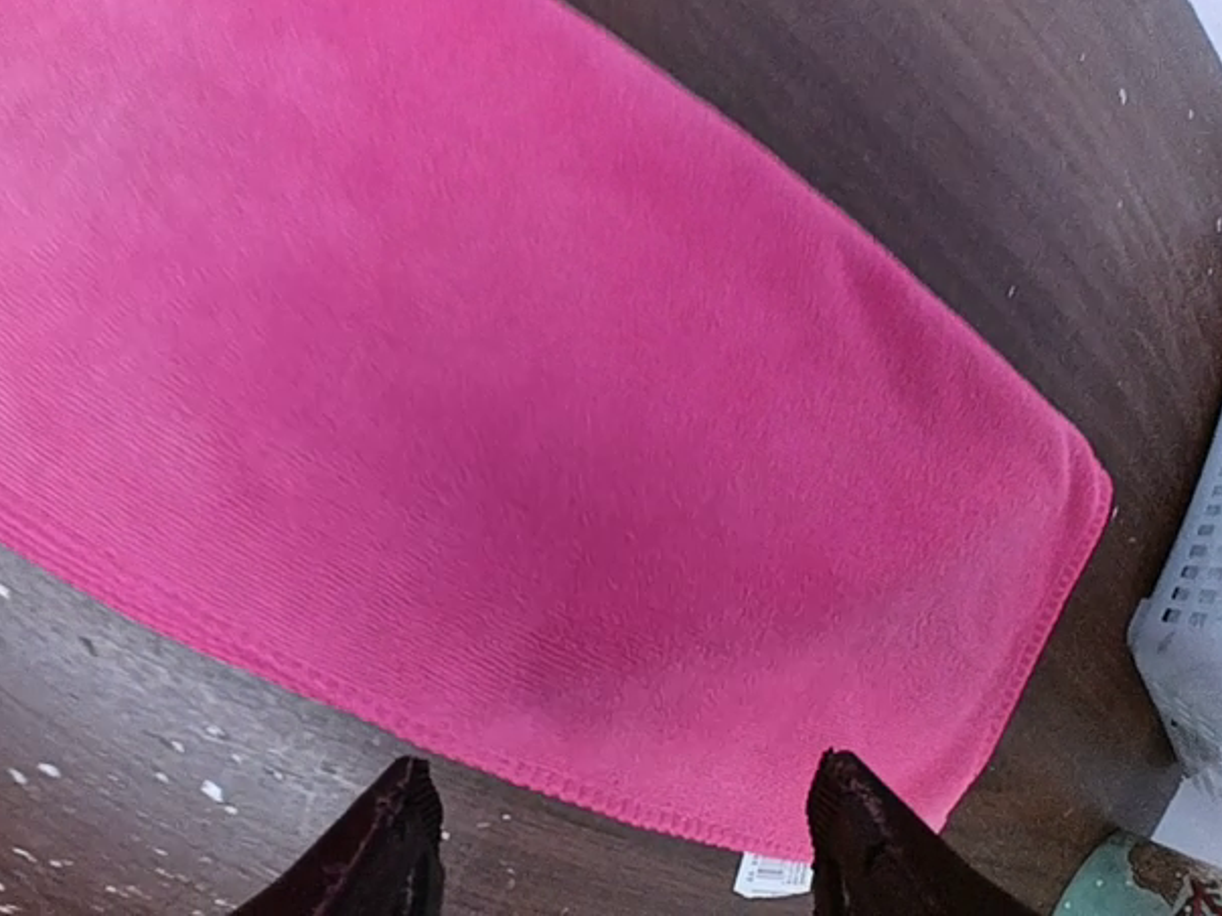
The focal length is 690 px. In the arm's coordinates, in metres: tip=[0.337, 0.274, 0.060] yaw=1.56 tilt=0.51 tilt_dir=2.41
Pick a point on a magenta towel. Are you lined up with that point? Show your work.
Magenta towel: at (410, 357)
Going straight down, the gripper lands at: (546, 679)
Offset right in the picture ≈ -0.025 m
Offset up in the picture ≈ 0.067 m
Picture right, in the arm's axes = (cos(yaw), sin(yaw)) = (cos(1.56), sin(1.56)) = (0.011, 1.000)
Picture up, in the arm's axes = (-sin(yaw), cos(yaw)) = (-1.000, 0.011)
Move = offset right · picture right + offset up · picture up = -0.025 · (0.011, 1.000) + 0.067 · (-1.000, 0.011) = (-0.067, -0.024) m
New position = tip + move = (0.337, 0.274) + (-0.067, -0.024) = (0.270, 0.250) m
Distance to move = √((-0.067)² + (-0.024)²) = 0.071 m
Lined up (within 0.02 m)? 0.071 ≥ 0.02, so no
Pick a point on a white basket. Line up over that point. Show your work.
White basket: at (1194, 631)
Going straight down, the gripper lands at: (546, 679)
Offset right in the picture ≈ 0.237 m
Offset up in the picture ≈ -0.030 m, after correcting for the viewing angle (in raw pixels, the point is above the landing spot)
Picture right, in the arm's axes = (cos(yaw), sin(yaw)) = (cos(1.56), sin(1.56)) = (0.011, 1.000)
Picture up, in the arm's axes = (-sin(yaw), cos(yaw)) = (-1.000, 0.011)
Move = offset right · picture right + offset up · picture up = 0.237 · (0.011, 1.000) + (-0.030) · (-1.000, 0.011) = (0.033, 0.237) m
New position = tip + move = (0.337, 0.274) + (0.033, 0.237) = (0.370, 0.511) m
Distance to move = √(0.033² + 0.237²) = 0.239 m
Lined up before moving (within 0.02 m)? 0.239 ≥ 0.02, so no
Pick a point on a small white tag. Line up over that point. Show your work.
Small white tag: at (765, 876)
Going straight down, the gripper lands at: (546, 679)
Offset right in the picture ≈ 0.060 m
Offset up in the picture ≈ -0.075 m
Picture right, in the arm's axes = (cos(yaw), sin(yaw)) = (cos(1.56), sin(1.56)) = (0.011, 1.000)
Picture up, in the arm's axes = (-sin(yaw), cos(yaw)) = (-1.000, 0.011)
Move = offset right · picture right + offset up · picture up = 0.060 · (0.011, 1.000) + (-0.075) · (-1.000, 0.011) = (0.076, 0.059) m
New position = tip + move = (0.337, 0.274) + (0.076, 0.059) = (0.413, 0.333) m
Distance to move = √(0.076² + 0.059²) = 0.096 m
Lined up before moving (within 0.02 m)? 0.096 ≥ 0.02, so no
